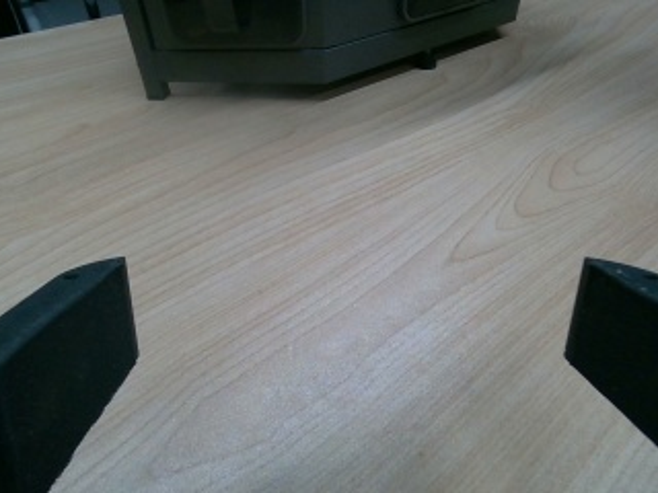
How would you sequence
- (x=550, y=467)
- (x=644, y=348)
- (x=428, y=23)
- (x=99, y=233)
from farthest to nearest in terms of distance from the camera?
(x=428, y=23) → (x=99, y=233) → (x=550, y=467) → (x=644, y=348)

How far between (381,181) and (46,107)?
0.664ft

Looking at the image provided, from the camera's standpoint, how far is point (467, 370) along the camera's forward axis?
5.16 inches

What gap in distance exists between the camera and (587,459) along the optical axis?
4.44 inches

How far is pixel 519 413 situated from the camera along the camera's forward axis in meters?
0.121

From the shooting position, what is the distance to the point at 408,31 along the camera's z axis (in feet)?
0.871

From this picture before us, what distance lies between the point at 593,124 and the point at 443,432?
191mm

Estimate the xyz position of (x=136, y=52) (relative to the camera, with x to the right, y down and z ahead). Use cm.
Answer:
(-10.7, -10.8, 24.2)

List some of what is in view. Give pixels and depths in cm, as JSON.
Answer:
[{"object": "box", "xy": [311, 40], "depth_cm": 22.9}]

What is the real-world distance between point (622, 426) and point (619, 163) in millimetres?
136

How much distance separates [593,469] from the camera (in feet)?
0.364

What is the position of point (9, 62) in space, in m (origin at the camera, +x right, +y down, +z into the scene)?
(-0.228, -0.131, 0.304)

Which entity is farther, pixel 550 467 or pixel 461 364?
pixel 461 364

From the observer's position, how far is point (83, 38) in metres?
0.336

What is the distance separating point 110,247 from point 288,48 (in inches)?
5.45

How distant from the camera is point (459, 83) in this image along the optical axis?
27.3 centimetres

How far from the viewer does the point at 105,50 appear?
31.6cm

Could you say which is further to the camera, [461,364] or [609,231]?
[609,231]
